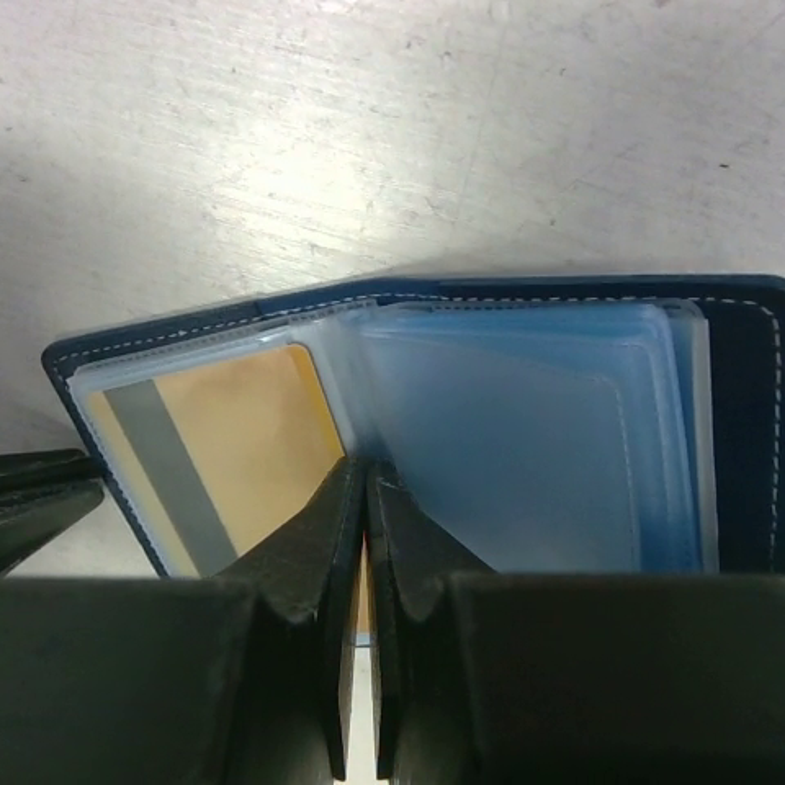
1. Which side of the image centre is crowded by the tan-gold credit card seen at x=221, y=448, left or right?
Left.
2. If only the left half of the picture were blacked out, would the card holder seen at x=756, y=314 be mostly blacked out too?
No.
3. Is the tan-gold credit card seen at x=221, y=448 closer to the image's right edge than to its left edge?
No.
